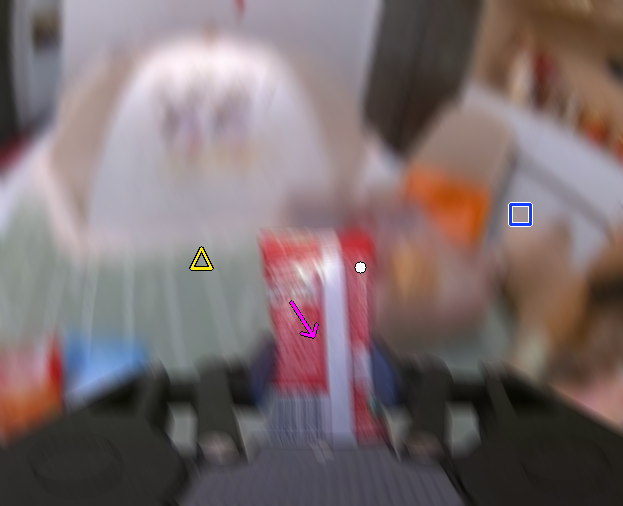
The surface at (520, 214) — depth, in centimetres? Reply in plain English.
111.3 cm or so.
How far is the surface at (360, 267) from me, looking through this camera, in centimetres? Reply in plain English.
17.1 cm.
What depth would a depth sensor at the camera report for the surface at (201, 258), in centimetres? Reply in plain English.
It's 40.6 cm away.
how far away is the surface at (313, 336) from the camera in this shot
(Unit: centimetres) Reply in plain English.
Estimated at 15.3 cm.
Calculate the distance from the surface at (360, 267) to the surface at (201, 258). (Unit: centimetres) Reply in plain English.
Around 28.2 cm, point to point.
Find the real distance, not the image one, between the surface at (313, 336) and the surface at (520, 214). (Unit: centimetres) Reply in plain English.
Around 124.3 cm.
